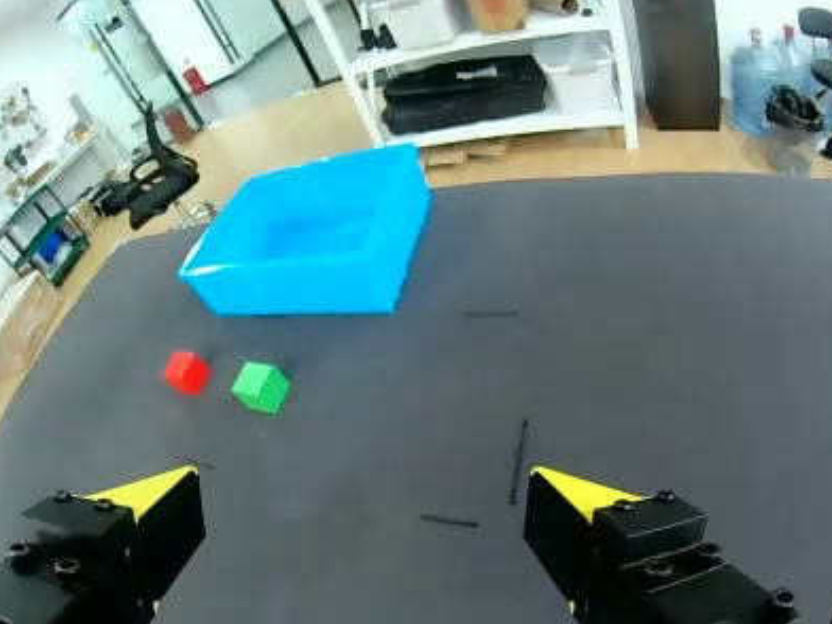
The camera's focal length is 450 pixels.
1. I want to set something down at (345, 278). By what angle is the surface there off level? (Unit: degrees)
88 degrees
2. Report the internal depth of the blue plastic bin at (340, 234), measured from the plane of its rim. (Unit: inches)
3 in
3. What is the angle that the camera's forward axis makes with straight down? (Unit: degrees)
45 degrees
